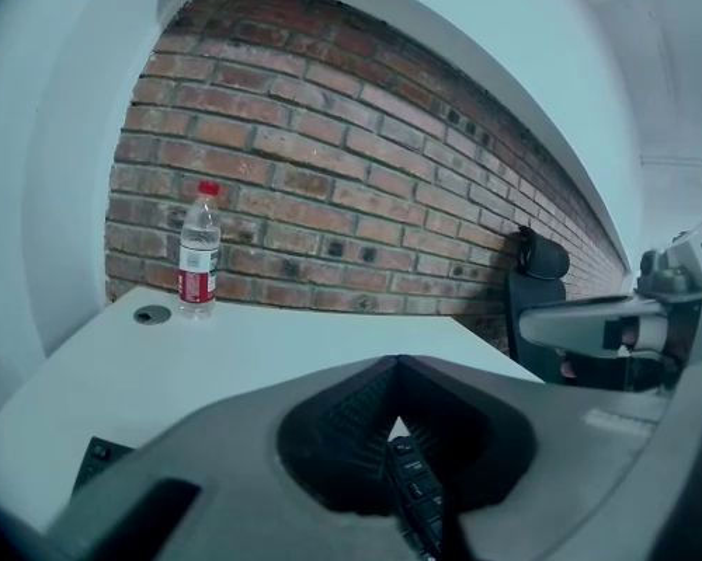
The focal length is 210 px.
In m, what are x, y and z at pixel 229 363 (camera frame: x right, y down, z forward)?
(-0.169, 0.116, 0.277)

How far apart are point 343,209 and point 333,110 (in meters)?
0.21

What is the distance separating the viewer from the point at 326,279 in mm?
473

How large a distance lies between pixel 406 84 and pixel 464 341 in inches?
25.36

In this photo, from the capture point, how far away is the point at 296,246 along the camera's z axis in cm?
43.3

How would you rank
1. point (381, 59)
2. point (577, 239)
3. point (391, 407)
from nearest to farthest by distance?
point (391, 407), point (381, 59), point (577, 239)

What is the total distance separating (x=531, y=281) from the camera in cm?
51.2

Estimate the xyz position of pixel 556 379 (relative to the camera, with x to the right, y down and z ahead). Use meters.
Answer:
(0.726, 0.396, 0.530)

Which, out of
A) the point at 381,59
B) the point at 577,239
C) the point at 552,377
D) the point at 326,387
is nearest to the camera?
the point at 326,387

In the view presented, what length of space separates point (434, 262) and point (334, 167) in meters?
0.35

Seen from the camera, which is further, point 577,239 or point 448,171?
point 577,239

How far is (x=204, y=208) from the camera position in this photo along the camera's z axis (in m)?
0.30

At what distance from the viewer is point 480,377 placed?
72mm

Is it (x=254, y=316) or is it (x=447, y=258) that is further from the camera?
(x=447, y=258)

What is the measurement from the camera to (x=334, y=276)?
47.6 cm

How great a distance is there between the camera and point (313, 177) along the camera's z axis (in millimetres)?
397

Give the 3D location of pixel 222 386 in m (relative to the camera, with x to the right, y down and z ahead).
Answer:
(-0.159, 0.130, 0.238)

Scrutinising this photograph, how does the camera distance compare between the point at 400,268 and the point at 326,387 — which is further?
the point at 400,268

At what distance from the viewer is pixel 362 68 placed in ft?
1.09

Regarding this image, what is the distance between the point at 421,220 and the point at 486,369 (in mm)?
370

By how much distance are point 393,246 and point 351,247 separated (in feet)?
0.34

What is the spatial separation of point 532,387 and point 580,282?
1733 millimetres

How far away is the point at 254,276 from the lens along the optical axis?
430 mm
